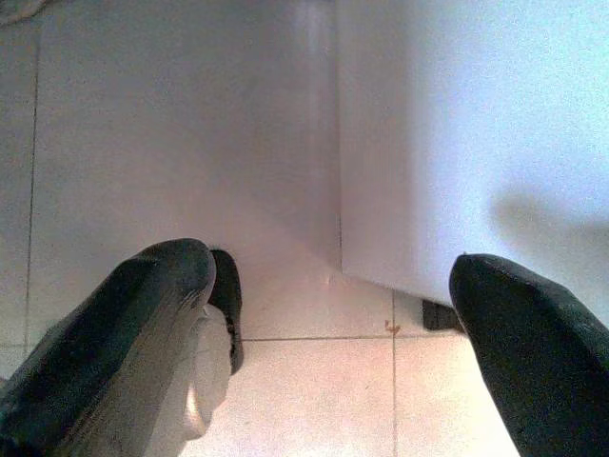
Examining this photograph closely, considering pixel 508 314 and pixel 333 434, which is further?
pixel 333 434

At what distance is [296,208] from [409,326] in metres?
0.269

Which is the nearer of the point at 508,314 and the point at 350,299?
the point at 508,314

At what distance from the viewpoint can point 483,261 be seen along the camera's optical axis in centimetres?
9.1

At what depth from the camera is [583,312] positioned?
0.224 feet

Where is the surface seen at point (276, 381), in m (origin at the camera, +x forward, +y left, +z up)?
(0.621, 0.045, -0.253)

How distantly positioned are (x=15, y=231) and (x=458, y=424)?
78.0cm

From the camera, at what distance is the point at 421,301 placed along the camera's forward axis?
24.90 inches

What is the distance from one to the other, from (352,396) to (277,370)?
0.131 metres

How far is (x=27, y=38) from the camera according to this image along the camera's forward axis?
0.607 metres

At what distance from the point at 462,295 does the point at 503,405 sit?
27mm

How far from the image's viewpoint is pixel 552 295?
72mm

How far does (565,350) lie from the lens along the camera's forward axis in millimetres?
64

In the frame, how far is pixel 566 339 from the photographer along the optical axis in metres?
0.064

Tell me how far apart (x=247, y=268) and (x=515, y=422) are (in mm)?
556

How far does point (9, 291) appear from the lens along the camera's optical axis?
59.8 cm

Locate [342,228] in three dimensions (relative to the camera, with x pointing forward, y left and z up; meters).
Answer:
(0.618, -0.061, -0.005)

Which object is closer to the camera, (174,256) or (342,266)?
(174,256)

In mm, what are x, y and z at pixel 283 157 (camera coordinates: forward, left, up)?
(615, 34, 108)

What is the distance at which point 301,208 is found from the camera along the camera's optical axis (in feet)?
2.026

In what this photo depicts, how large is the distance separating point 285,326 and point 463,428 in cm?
34.5
